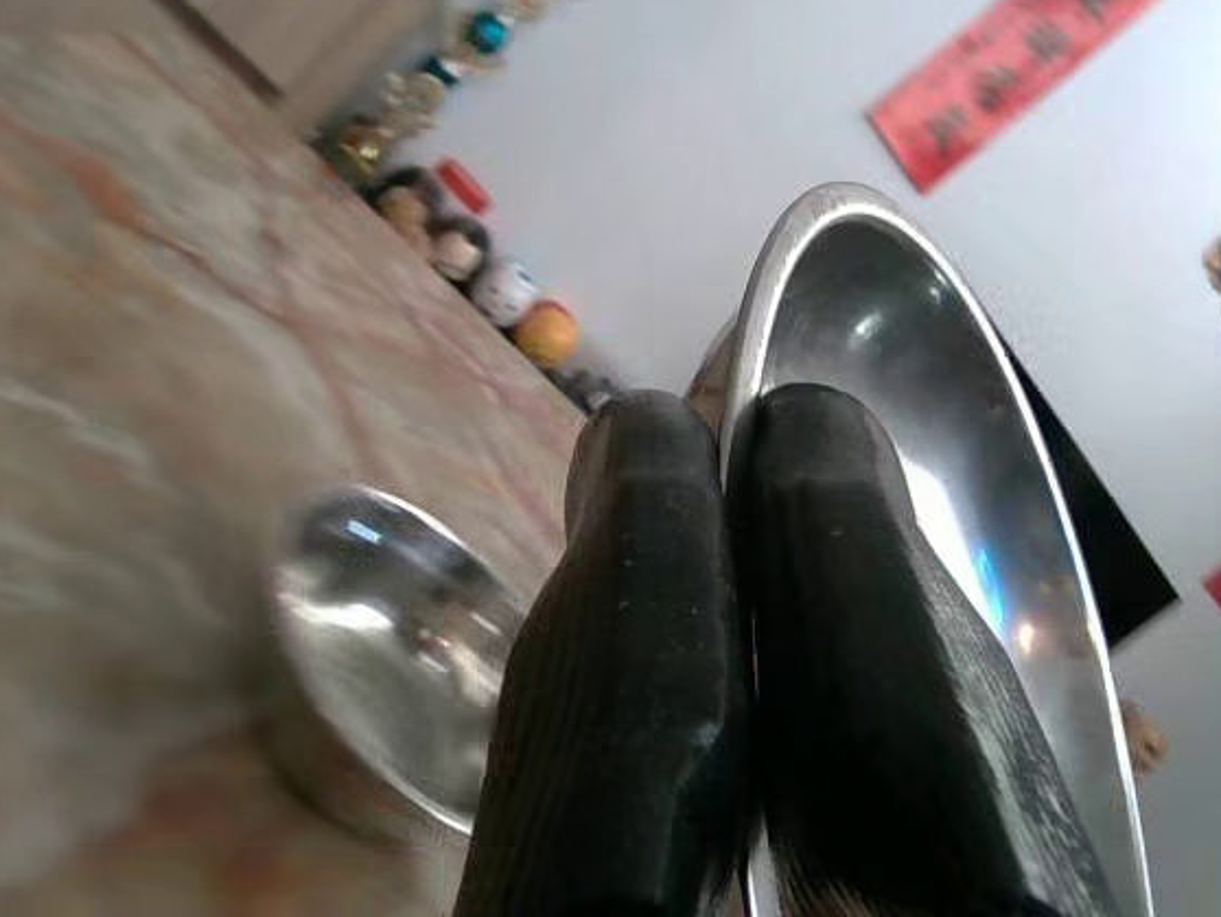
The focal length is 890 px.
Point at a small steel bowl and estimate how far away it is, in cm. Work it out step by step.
Position in the image: (394, 622)
Endpoints: (340, 820), (415, 509)
Size in pixels = sqrt((415 - 340)^2 + (820 - 509)^2) = 320 px
Actual size ≈ 11.2 cm
Depth = focal length * actual size / size in pixels = 890 * 11.2 / 320 = 31.1 cm
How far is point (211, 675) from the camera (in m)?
0.280
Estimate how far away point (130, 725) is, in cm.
24.6
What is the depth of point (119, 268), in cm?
42.2
